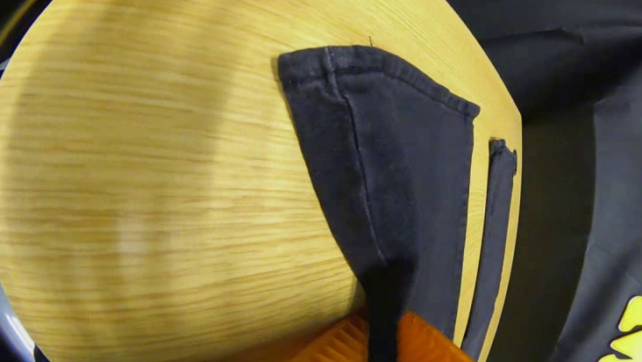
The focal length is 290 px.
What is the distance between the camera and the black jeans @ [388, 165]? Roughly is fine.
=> 5 inches.
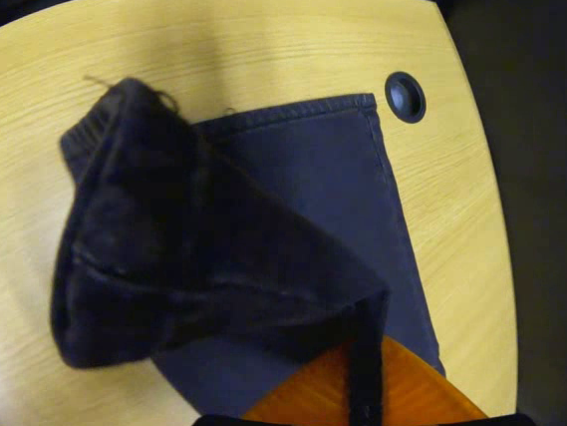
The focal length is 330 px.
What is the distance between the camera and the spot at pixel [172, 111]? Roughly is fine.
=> 7 inches.
